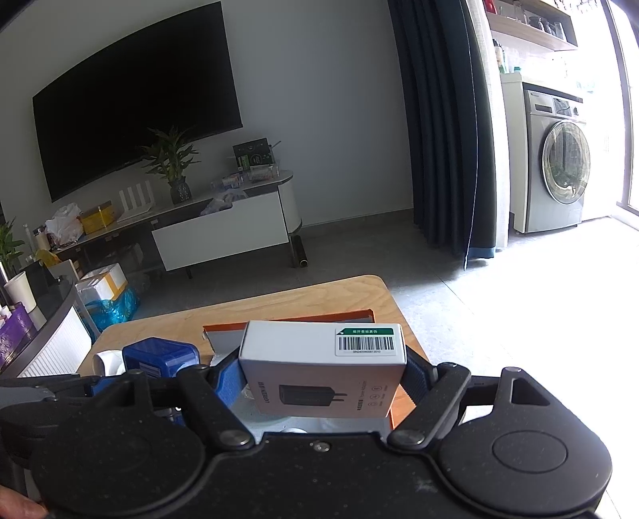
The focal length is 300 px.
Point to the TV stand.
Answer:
(223, 236)

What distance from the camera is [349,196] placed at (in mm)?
1632

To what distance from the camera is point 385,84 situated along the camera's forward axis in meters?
1.303

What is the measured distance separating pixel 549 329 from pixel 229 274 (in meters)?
1.451

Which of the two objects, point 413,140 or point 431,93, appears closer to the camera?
point 431,93

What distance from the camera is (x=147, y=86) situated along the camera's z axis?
43.48 inches

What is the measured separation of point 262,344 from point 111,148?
176.0 cm

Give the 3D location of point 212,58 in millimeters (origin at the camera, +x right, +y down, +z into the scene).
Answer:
(-552, -1116, 1118)

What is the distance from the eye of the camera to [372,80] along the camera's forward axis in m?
1.293

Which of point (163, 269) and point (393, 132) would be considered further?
point (163, 269)

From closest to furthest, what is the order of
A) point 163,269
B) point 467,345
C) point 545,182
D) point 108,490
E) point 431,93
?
point 108,490 → point 467,345 → point 431,93 → point 545,182 → point 163,269

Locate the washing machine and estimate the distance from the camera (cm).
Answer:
(555, 164), 115.0 cm

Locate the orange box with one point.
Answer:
(293, 318)

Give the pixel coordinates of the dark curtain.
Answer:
(447, 120)

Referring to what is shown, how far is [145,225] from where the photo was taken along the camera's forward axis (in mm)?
1466

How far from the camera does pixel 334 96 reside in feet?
4.368

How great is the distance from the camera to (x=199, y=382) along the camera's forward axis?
0.083 meters

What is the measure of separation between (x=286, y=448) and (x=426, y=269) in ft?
4.145

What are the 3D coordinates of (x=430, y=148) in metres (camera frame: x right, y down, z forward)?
(0.484, -0.590, 1.177)

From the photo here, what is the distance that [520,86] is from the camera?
0.965 meters

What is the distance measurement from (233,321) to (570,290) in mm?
1248
